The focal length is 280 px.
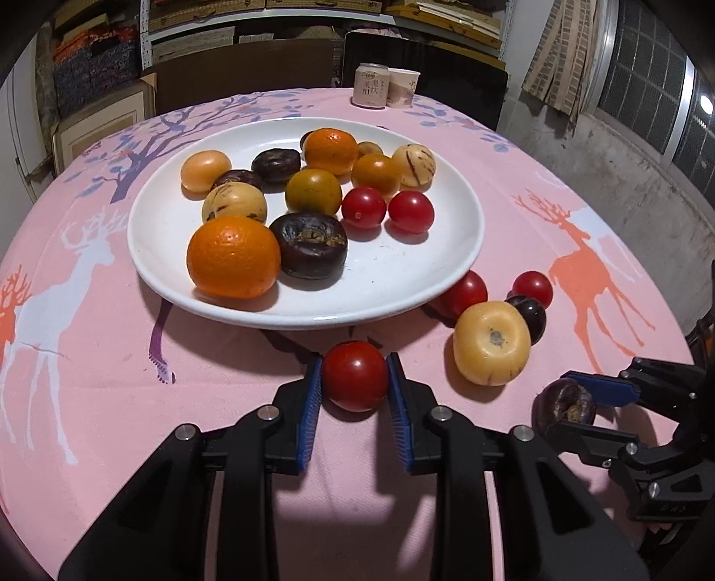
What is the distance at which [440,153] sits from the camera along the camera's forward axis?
12.41 inches

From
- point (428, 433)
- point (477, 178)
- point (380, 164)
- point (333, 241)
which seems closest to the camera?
point (428, 433)

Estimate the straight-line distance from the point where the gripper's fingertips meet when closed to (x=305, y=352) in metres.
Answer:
0.02

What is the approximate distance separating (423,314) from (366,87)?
456 mm

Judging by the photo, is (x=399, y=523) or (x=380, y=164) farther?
(x=380, y=164)

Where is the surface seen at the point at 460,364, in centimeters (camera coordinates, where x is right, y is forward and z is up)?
(5.1, 12.1, -3.3)

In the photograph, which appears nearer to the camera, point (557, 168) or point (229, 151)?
point (229, 151)

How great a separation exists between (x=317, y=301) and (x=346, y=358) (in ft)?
0.15

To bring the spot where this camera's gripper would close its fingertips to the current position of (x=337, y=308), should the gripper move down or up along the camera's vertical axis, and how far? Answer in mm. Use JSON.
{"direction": "up", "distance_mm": 28}

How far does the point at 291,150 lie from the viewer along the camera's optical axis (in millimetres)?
201

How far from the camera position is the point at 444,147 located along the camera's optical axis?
33.5 cm

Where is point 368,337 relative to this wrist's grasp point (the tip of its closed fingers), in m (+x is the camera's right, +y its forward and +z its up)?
(0.008, 0.012, 0.012)

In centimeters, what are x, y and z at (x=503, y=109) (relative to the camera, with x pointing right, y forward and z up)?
(96.6, 126.8, 118.5)

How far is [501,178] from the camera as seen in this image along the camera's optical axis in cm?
29.6

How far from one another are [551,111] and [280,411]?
1.77m

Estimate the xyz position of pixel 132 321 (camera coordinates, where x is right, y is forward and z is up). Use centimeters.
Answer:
(-13.5, 12.7, -1.6)

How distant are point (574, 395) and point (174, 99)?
1462mm

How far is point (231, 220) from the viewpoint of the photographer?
112mm

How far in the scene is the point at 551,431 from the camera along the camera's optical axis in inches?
3.89

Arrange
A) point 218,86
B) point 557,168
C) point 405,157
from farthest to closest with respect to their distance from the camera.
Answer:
point 557,168
point 218,86
point 405,157

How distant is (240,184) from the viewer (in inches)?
5.53

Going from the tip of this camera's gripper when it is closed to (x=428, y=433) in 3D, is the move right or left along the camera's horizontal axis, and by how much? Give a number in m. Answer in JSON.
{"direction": "right", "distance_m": 0.023}

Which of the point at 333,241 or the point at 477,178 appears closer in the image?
the point at 333,241

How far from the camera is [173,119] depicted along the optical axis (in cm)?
36.2

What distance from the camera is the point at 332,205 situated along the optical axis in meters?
0.17

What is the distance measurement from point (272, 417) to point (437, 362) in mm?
93

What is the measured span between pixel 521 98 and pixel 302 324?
187.1cm
